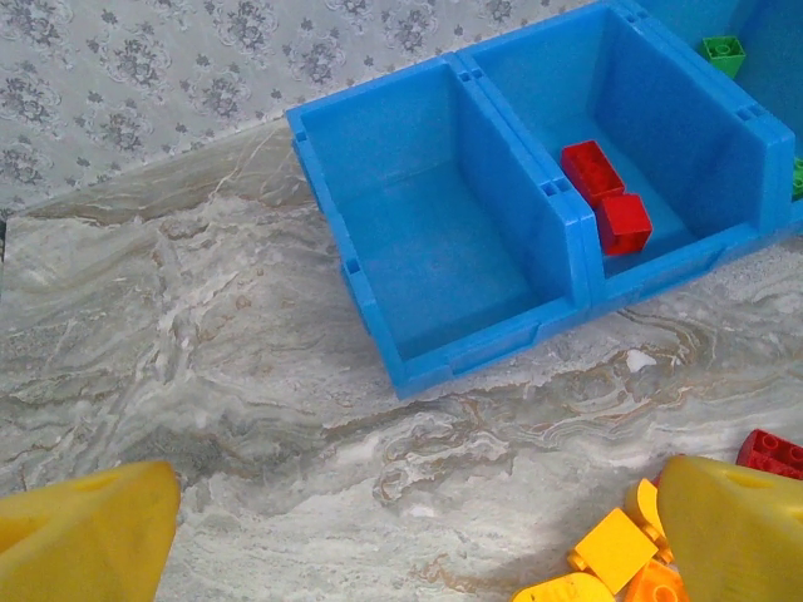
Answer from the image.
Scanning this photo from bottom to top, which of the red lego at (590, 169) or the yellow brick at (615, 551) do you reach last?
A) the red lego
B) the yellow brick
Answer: A)
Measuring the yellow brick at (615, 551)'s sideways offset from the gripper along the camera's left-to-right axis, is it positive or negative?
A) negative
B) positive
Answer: B)
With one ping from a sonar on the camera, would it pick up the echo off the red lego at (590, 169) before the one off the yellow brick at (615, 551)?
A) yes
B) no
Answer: B)
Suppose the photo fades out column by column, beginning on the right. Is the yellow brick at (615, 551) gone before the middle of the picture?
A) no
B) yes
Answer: B)
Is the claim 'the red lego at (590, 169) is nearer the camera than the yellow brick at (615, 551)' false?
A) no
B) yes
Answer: B)
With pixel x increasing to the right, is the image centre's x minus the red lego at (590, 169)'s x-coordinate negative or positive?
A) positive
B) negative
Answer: B)
